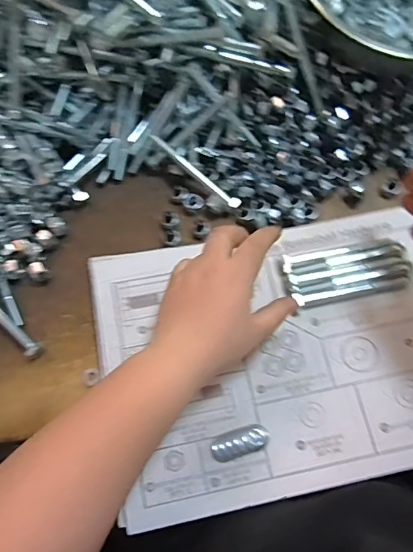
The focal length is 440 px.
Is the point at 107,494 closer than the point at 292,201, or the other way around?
the point at 107,494

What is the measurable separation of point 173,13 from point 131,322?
0.943ft

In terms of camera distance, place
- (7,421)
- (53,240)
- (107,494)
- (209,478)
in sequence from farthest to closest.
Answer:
(53,240) → (7,421) → (209,478) → (107,494)

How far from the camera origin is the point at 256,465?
13.43 inches

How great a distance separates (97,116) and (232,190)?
0.500 feet

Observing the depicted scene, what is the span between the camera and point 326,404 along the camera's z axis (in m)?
0.359

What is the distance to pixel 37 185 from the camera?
0.418m

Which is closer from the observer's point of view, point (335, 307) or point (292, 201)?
point (335, 307)

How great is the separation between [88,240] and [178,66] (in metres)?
0.184

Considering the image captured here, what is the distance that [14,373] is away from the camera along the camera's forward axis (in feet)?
1.284

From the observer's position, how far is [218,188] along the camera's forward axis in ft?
1.426

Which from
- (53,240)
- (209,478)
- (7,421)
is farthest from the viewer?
(53,240)

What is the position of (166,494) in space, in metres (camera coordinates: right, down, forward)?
(-0.031, 0.170, 0.332)

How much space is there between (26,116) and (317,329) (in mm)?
340

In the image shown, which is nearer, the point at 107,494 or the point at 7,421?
the point at 107,494

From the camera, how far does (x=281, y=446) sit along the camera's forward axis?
1.137 feet

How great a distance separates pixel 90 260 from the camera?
416 mm

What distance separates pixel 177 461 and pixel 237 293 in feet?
0.481

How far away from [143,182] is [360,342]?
0.865ft

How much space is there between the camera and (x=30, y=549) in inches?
9.48

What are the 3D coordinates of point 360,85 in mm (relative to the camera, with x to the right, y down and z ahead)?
(149, -181, 430)

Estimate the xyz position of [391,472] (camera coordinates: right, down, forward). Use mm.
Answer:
(147, 156, 337)

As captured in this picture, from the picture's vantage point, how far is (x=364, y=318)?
0.385 m
